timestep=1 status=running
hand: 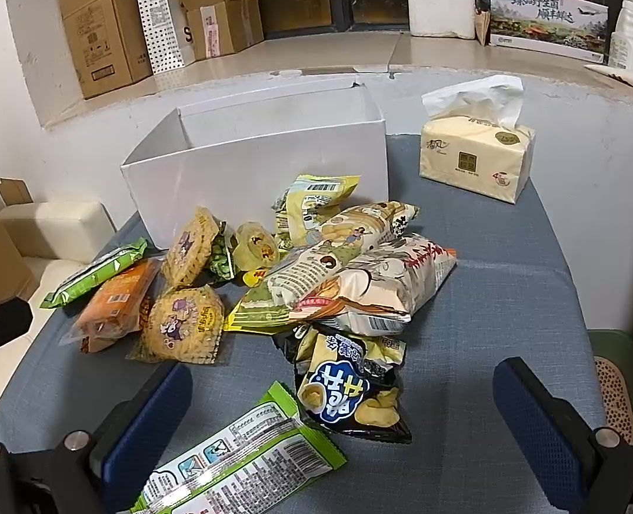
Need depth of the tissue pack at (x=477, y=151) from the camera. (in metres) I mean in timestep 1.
approx. 0.380 m

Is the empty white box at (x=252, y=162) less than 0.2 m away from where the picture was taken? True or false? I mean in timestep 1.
false

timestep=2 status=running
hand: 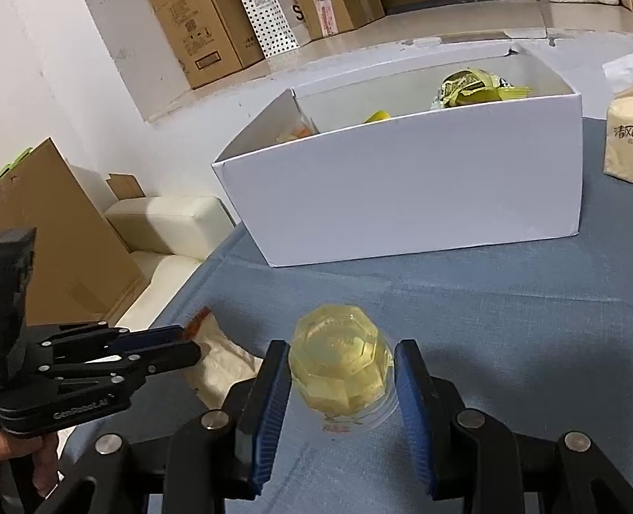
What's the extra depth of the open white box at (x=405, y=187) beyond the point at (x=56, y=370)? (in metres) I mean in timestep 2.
approx. 0.081 m

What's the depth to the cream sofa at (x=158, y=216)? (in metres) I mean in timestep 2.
approx. 0.951 m

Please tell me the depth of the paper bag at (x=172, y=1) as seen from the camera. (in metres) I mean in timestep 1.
approx. 0.712 m

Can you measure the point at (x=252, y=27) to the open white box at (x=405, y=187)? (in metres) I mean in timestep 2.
approx. 0.776 m

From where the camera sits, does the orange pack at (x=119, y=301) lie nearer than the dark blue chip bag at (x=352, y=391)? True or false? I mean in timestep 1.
false

